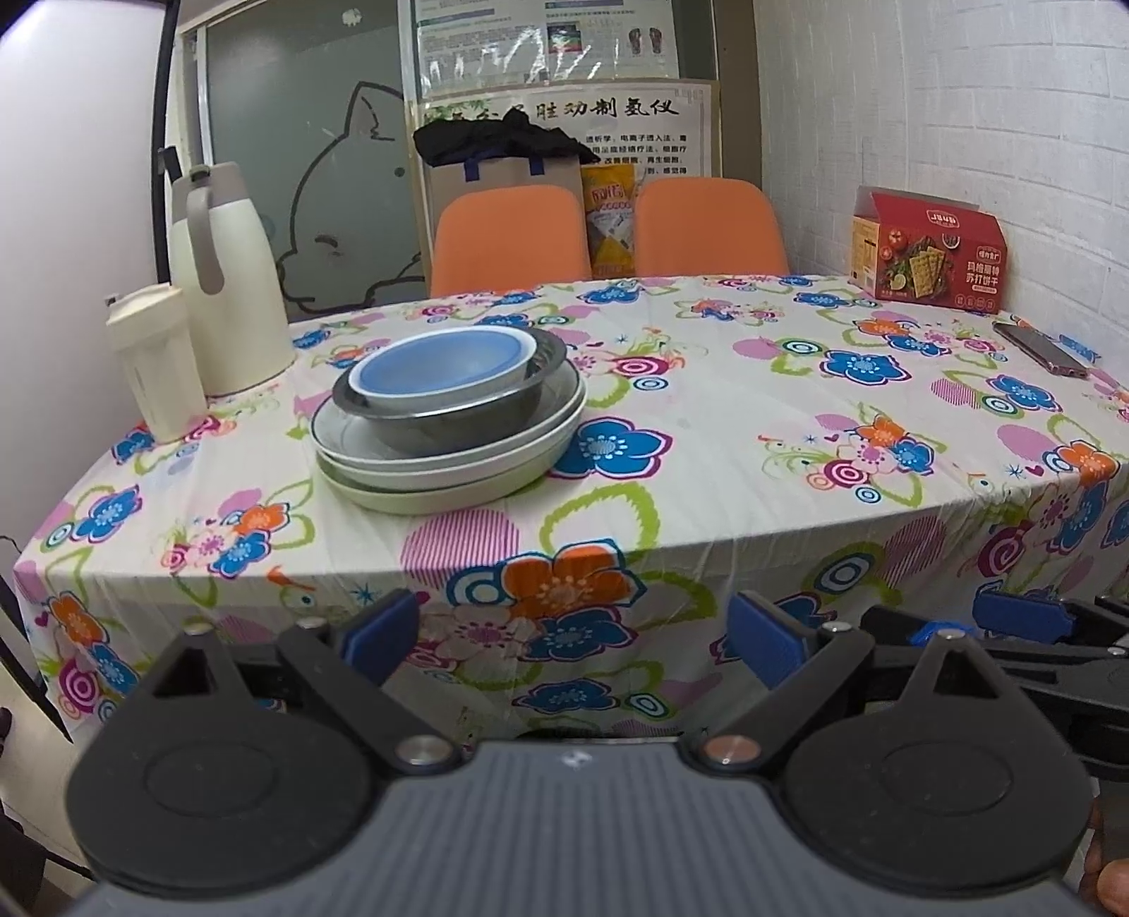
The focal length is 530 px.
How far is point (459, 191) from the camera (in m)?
1.29
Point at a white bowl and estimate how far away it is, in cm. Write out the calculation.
Position in the image: (437, 370)
Edge pixels: (353, 389), (536, 349)
Apparent size = sqrt((536 - 353)**2 + (389 - 349)**2) = 187 px
Physical size ~ 11.2 cm
Depth = focal length * physical size / apparent size = 530 * 11.2 / 187 = 31.7 cm
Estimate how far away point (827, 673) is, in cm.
7.6
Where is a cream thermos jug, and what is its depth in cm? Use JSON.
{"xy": [221, 262], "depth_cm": 42.6}
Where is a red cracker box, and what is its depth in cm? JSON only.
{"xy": [915, 246], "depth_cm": 58.7}
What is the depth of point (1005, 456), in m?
0.29
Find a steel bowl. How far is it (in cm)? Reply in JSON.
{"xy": [492, 418], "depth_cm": 27.3}
